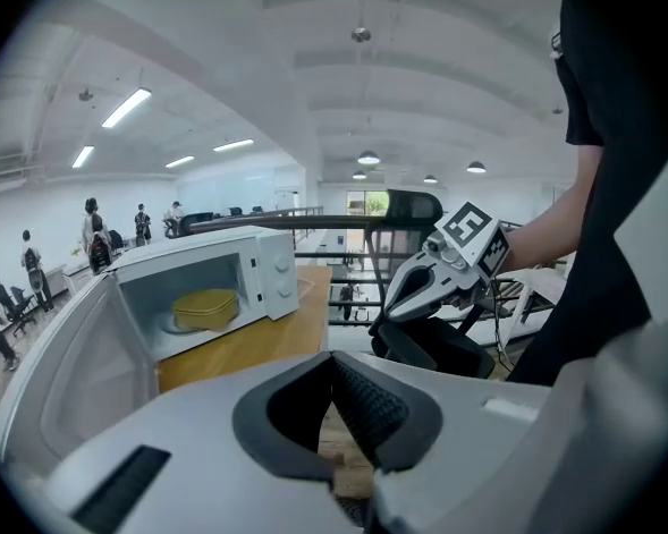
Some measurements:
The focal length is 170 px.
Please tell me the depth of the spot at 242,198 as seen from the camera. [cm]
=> Approximately 463.3 cm
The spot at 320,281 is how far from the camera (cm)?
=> Approximately 77.5 cm
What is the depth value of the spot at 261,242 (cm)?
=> Approximately 40.9 cm
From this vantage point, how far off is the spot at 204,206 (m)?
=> Approximately 4.474 m
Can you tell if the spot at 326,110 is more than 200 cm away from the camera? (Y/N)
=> Y
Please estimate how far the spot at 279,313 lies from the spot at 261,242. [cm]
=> Approximately 22.1 cm
